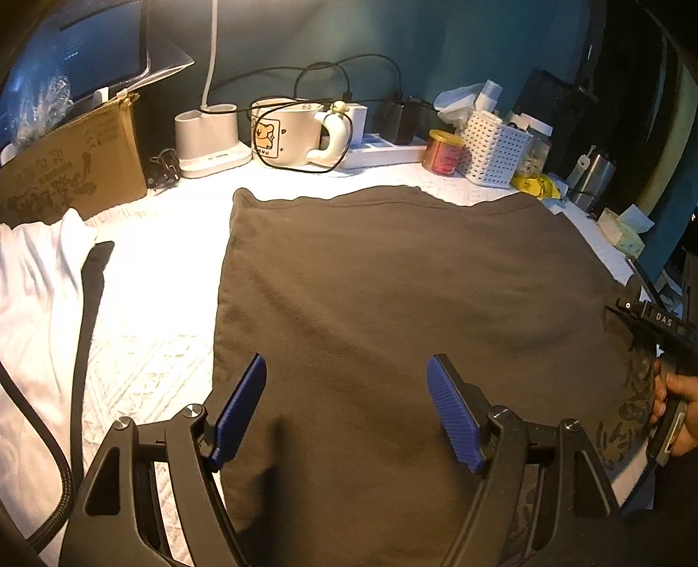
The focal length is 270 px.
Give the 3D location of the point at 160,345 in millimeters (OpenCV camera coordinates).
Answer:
(-120, 37, 139)

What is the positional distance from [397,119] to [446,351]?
33.0 centimetres

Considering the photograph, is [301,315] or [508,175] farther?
[508,175]

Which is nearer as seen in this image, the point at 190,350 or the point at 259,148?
the point at 190,350

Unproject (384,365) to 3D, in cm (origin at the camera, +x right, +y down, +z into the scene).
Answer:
(2.2, 4.5, 15.1)

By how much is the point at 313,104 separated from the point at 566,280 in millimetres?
363

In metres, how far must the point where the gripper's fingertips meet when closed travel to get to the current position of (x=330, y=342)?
0.028

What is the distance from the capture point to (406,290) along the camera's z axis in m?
0.191

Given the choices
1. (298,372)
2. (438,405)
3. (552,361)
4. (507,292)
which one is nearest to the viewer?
(438,405)

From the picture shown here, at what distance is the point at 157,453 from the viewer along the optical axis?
56mm

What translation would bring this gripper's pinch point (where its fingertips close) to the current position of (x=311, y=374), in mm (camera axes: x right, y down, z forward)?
(-19, 13, 12)

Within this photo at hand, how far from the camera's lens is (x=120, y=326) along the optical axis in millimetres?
138

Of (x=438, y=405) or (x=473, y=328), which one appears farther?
(x=473, y=328)

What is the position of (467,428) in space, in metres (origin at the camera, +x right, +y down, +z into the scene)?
(0.038, 0.044, 0.070)

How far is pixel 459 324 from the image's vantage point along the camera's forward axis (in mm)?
178

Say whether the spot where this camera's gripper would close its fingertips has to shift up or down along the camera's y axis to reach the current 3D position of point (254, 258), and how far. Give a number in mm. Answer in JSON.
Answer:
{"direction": "up", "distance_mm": 57}

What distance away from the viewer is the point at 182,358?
138mm

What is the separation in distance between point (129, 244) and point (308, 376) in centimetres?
20.8

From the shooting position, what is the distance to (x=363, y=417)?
0.129m

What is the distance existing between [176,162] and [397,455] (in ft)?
1.227

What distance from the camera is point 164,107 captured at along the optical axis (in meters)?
0.239

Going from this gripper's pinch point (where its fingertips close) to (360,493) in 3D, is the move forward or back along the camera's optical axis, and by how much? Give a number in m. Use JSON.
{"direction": "back", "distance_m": 0.028}

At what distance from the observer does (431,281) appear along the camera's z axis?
0.200 meters

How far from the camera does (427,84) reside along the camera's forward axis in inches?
12.15

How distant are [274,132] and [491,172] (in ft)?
1.076

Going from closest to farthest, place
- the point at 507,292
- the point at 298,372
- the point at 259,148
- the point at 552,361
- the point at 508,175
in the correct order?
the point at 298,372, the point at 552,361, the point at 507,292, the point at 259,148, the point at 508,175

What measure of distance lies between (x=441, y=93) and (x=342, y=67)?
0.494 feet
